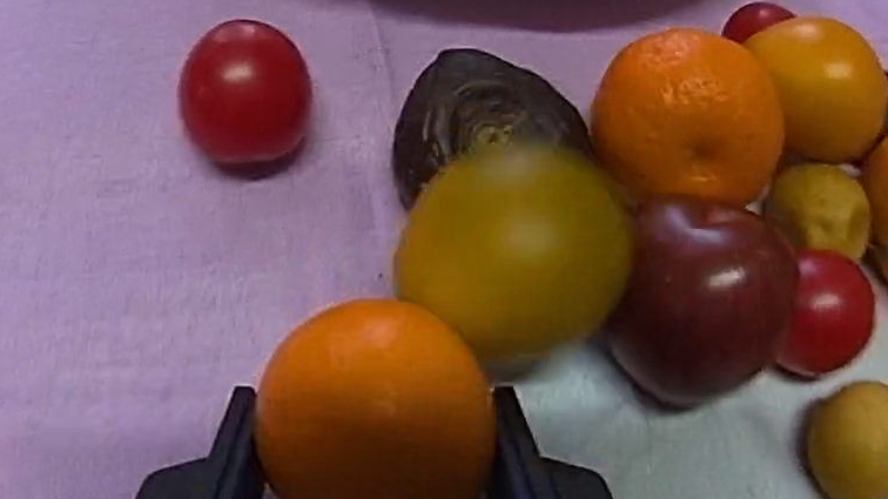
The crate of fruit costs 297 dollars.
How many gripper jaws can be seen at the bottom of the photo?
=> Two jaws
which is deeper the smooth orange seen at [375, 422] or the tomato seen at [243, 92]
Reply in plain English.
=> The more distant is the tomato.
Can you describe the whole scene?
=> A gripper's dark jaws are around a round orange item at the bottom of the view. Beyond it, more fruit and vegetable-like items in red, orange, yellow and brown lie on a pale purple cloth, mostly gathered to the right.
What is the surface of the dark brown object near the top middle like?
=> Rough, with curved ridges
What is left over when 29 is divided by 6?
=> The remainder is 5.
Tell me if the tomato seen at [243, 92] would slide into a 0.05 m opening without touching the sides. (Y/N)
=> Y
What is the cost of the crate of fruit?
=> The crate of fruit costs 297 dollars.
